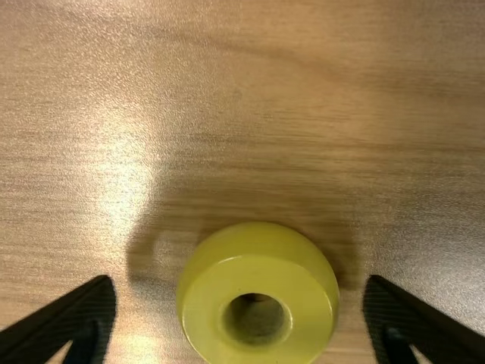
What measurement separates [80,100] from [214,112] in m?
0.04

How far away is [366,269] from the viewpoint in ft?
0.33

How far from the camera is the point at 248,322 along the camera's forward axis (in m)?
0.09

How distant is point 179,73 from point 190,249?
57 mm

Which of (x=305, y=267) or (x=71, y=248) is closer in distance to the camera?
(x=305, y=267)

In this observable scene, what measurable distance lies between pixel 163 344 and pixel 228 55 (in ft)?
0.35

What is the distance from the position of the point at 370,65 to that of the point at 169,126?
0.197ft

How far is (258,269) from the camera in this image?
0.257ft

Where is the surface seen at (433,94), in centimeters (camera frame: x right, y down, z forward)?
(5.5, -2.5, 8.2)

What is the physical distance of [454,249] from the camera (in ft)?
0.31

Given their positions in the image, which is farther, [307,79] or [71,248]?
[71,248]

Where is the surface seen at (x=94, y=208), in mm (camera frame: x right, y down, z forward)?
(-48, 9, 99)

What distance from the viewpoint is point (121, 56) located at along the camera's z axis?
0.276 feet

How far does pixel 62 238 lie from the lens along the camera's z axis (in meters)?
0.10

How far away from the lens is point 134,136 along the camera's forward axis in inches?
3.57

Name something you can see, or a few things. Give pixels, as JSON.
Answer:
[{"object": "yellow ring", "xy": [203, 304]}]

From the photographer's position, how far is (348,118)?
85 millimetres
